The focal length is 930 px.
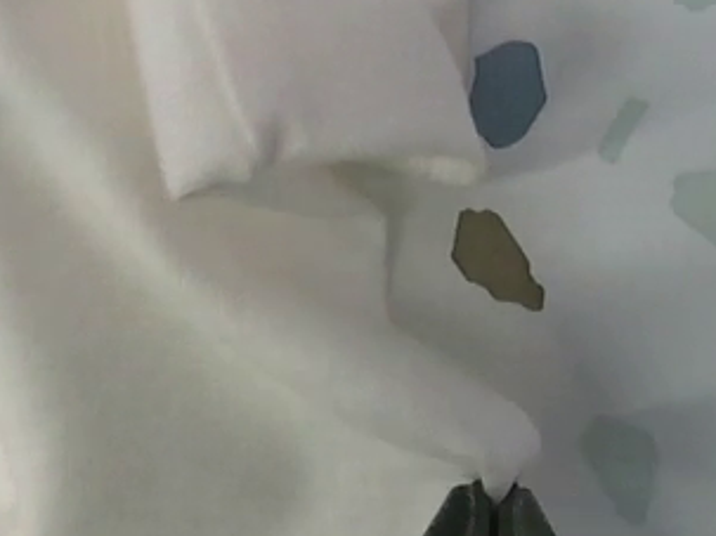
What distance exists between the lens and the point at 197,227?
0.439ft

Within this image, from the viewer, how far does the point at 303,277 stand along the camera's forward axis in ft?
0.468

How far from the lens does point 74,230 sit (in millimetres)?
133

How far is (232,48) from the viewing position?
114mm

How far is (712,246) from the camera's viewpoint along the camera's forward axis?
138mm

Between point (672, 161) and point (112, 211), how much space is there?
0.259ft

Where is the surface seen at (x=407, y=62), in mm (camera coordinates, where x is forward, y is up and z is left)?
(127, 27, -7)

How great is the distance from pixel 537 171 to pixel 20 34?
7.2 cm

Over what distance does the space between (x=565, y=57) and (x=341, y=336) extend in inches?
2.08

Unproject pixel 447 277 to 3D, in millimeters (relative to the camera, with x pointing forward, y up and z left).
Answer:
(154, -2, -15)

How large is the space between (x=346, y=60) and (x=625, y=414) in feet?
0.239

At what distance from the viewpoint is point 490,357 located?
155 mm

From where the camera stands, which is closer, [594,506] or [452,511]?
[452,511]

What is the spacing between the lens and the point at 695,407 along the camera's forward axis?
0.145m

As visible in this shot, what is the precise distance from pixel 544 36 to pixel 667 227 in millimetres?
34

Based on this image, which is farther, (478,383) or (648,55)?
(478,383)

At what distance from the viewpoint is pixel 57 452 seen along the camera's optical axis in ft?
0.475

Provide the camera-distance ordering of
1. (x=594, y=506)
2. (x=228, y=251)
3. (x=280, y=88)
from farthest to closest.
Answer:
(x=594, y=506) → (x=228, y=251) → (x=280, y=88)

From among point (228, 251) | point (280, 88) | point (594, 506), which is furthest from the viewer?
point (594, 506)

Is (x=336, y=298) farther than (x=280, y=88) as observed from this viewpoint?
Yes

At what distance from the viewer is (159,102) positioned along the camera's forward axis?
4.60 inches

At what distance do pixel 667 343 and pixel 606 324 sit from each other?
1.0cm

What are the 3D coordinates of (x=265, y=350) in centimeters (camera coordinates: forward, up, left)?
(13.9, -1.2, 1.3)
